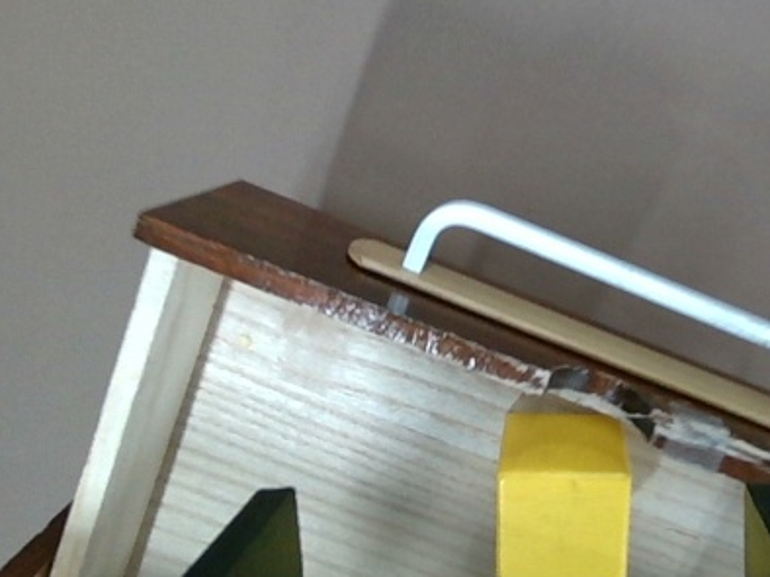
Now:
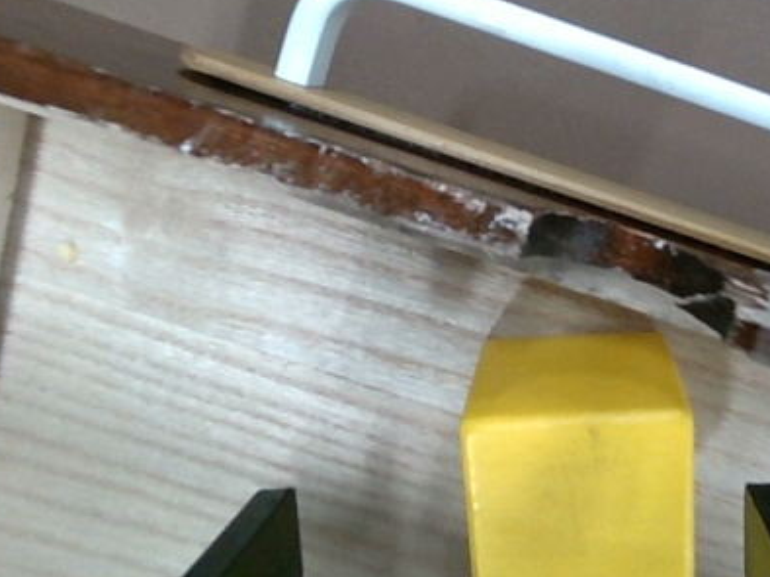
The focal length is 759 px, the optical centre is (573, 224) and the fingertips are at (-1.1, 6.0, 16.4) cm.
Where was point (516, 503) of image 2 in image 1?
[526, 520]
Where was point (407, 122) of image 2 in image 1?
[475, 296]
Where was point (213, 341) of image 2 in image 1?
[332, 402]
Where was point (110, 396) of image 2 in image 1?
[261, 432]
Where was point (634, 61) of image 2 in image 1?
[609, 269]
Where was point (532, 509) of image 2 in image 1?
[535, 524]
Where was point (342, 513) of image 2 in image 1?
[404, 515]
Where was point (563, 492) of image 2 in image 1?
[553, 516]
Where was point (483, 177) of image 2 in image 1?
[521, 338]
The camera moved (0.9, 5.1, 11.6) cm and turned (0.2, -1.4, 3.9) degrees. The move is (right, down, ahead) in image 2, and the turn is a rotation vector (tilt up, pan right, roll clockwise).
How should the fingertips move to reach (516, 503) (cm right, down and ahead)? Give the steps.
Same point in image 1: (526, 520)
Lens distortion: small
With the camera's turn undone = (526, 520) rotated by (-0.2, 1.4, -3.9) degrees = (565, 525)
Disparity in x = 565 - 516 = 49 px
Pixels from centre = 565 - 573 = -8 px
Depth = (focal length * move right - pixels from centre * move ahead) / disparity = (759 * 0.9 - (-8) * 11.6) / 49 = (683.1 - (-92.8)) / 49 = 775.9 / 49 = 15.8 cm
Right of the camera = (x - centre x) * depth / focal length = (516 - 573) * 15.8 / 759 = -1.2 cm
Down from the camera = (y - centre y) * depth / focal length = (503 - 224) * 15.8 / 759 = 5.8 cm
From the fingertips = (right, down, depth) - fingertips = (-1.2, 5.8, 15.8) - (-1.1, 6.0, 16.4) = (-0.1, -0.2, -0.6) cm
Would the fingertips close on that exact spot? yes
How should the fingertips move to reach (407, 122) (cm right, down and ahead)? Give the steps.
Same point in image 1: (475, 296)
Lens distortion: small
With the camera's turn undone = (475, 296) rotated by (-0.2, 1.4, -3.9) degrees = (499, 304)
Disparity in y = 304 - 122 = 182 px
Pixels from centre = 304 - 224 = 80 px
Depth = (focal length * move down - pixels from centre * move ahead) / disparity = (759 * 5.1 - 80 * 11.6) / 182 = (3870.9 - 928) / 182 = 2942.9 / 182 = 16.2 cm
Right of the camera = (x - centre x) * depth / focal length = (407 - 573) * 16.2 / 759 = -3.5 cm
Down from the camera = (y - centre y) * depth / focal length = (122 - 224) * 16.2 / 759 = -2.2 cm
From the fingertips = (right, down, depth) - fingertips = (-3.5, -2.2, 16.2) - (-1.1, 6.0, 16.4) = (-2.4, -8.2, -0.2) cm
Would the fingertips close on that exact spot? no
